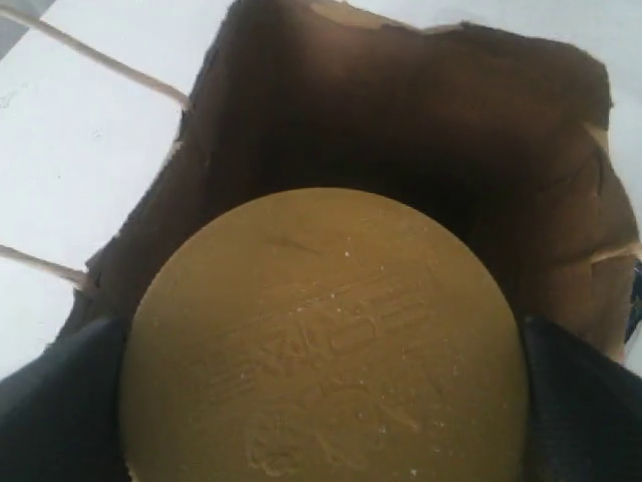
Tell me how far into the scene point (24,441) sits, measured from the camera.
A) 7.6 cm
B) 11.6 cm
A)

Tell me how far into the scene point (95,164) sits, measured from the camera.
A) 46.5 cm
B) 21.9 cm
A)

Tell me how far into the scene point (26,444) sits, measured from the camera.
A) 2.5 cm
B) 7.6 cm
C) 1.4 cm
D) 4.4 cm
B)

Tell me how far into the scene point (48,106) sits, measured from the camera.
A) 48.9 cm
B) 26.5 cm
A)

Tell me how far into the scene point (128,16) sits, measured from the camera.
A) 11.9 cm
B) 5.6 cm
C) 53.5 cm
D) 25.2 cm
C)

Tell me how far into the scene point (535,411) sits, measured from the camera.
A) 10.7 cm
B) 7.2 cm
A)

